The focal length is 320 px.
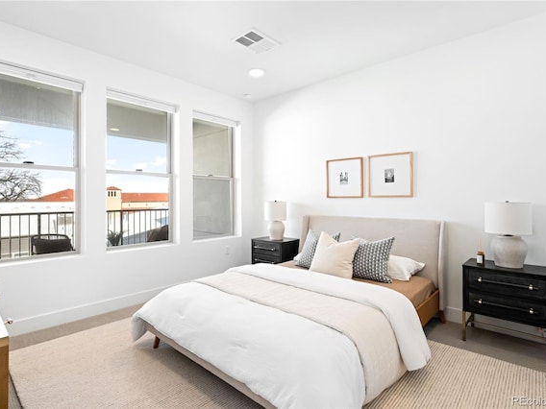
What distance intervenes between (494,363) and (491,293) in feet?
1.76

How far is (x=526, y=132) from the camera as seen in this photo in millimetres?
2795

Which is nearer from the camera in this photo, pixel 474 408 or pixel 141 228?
pixel 474 408

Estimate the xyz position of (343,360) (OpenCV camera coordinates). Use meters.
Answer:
(0.35, 0.78, 1.58)

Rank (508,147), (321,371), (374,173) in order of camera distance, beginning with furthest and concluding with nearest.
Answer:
(374,173)
(508,147)
(321,371)

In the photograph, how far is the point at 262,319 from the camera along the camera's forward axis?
190 centimetres

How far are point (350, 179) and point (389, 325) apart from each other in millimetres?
2193

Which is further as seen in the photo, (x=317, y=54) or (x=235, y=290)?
(x=317, y=54)

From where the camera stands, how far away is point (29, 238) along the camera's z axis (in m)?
3.03

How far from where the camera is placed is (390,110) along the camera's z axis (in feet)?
11.7

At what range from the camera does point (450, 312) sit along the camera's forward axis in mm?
3176

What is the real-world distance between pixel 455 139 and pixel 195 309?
9.46ft

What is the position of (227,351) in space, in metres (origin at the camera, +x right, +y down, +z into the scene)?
(-0.27, 0.85, 1.82)

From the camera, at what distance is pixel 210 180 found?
4.66m

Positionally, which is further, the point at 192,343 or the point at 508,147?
the point at 508,147

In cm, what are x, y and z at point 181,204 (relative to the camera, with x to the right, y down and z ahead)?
(-120, -1, 408)

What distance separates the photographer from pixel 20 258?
9.66 ft

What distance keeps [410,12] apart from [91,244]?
3.73 m

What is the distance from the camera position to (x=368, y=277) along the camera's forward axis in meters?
2.90

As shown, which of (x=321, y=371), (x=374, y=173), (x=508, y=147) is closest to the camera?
(x=321, y=371)

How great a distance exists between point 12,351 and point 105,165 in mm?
1875

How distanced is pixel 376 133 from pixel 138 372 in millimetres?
3292

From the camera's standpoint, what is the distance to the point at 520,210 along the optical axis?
254 cm
